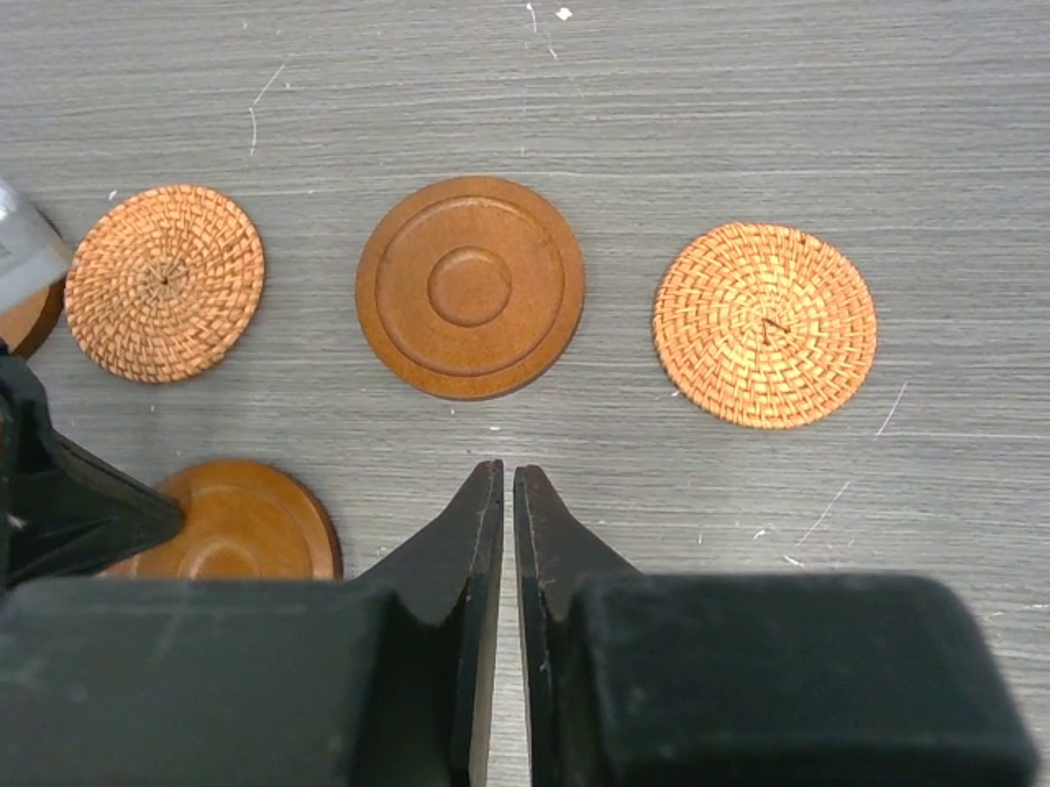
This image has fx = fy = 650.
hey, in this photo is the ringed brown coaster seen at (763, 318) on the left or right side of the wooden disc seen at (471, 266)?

right

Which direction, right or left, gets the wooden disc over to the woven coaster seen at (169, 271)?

left

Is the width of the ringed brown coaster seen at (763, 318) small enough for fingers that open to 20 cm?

yes

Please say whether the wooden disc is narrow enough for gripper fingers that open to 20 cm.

yes

